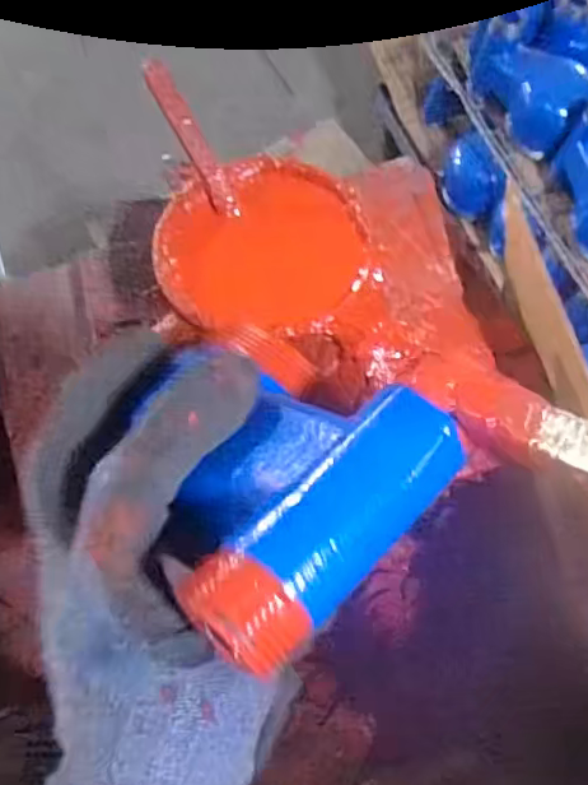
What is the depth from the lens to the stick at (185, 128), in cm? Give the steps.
Edge pixels: (148, 60), (233, 217)
True size parallel to the image plane ≈ 11.3 cm
Size in the image = √((233 − 148)² + (217 − 60)²) = 179 px
Focal length ≈ 720 px
Depth = focal length × true size / size in the image = 720 × 11.3 / 179 = 45.5 cm
